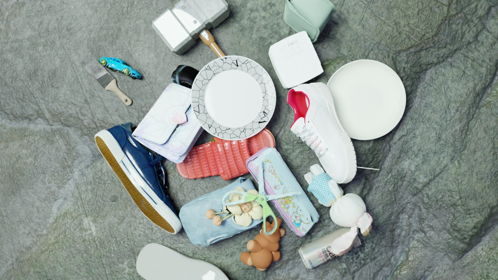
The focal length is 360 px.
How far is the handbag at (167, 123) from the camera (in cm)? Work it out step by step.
Edges: (190, 88), (148, 148)
True size parallel to the image plane ≈ 16.5 cm
Size in the image = √((190 - 148)² + (148 - 88)²) = 73 px
Distance = focal length × true size / size in the image = 360 × 16.5 / 73 = 81.4 cm
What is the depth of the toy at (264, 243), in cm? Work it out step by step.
Edges: (240, 260), (282, 220)
True size parallel to the image plane ≈ 13.4 cm
Size in the image = √((282 - 240)² + (260 - 220)²) = 58 px
Distance = focal length × true size / size in the image = 360 × 13.4 / 58 = 83.2 cm
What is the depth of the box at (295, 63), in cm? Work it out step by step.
Edges: (285, 37), (305, 82)
True size parallel to the image plane ≈ 11.4 cm
Size in the image = √((305 - 285)² + (82 - 37)²) = 49 px
Distance = focal length × true size / size in the image = 360 × 11.4 / 49 = 83.8 cm
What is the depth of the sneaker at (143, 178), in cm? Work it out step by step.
Edges: (111, 127), (181, 229)
True size parallel to the image plane ≈ 29.3 cm
Size in the image = √((181 - 111)² + (229 - 127)²) = 124 px
Distance = focal length × true size / size in the image = 360 × 29.3 / 124 = 85.1 cm
